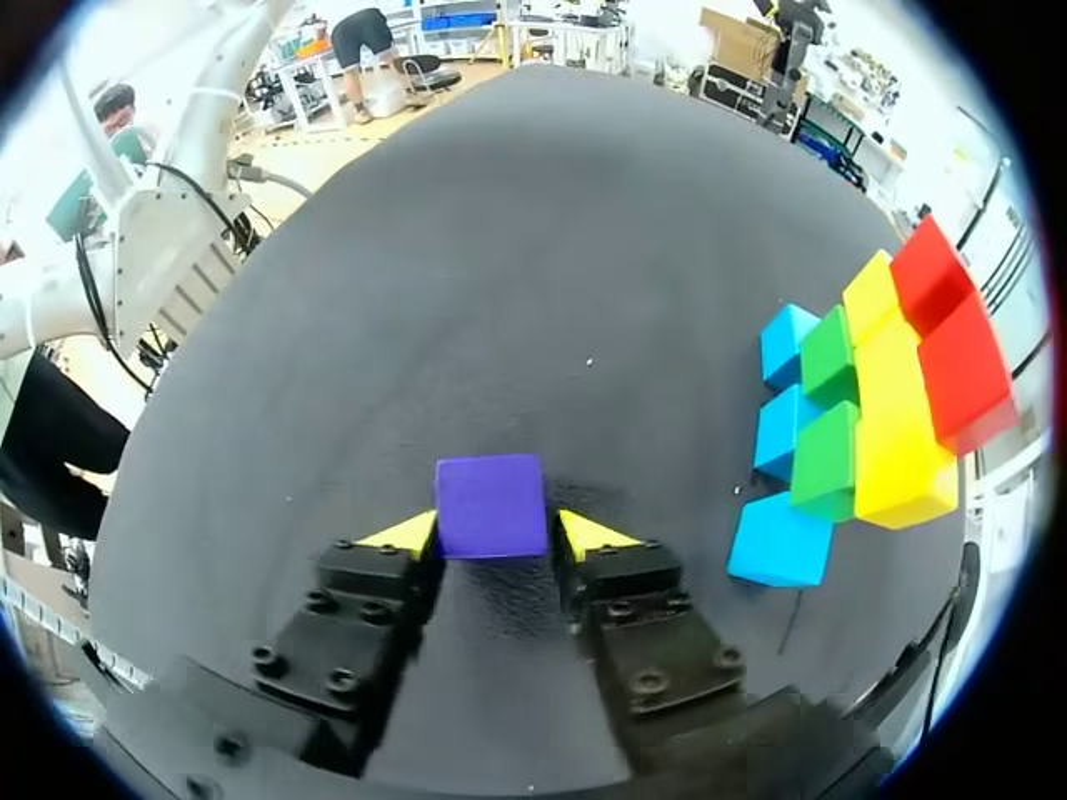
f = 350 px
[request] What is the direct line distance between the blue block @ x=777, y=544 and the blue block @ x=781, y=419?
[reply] about 5.4 centimeters
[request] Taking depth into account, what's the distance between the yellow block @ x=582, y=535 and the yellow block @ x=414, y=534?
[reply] about 4.5 centimeters
